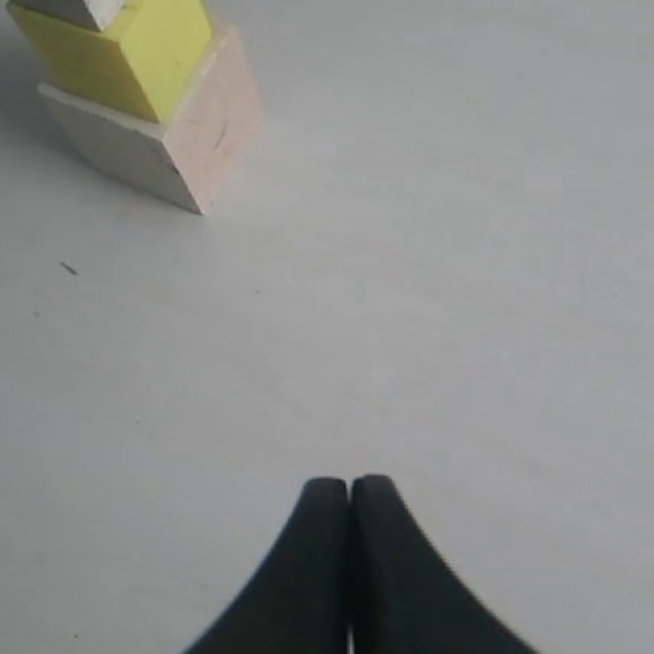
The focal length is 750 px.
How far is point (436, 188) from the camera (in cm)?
44.8
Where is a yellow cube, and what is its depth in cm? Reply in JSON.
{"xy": [132, 68], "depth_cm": 34.6}
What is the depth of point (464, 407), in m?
0.40
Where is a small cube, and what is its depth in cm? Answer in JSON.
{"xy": [180, 160], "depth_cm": 40.5}
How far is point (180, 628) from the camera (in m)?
0.38
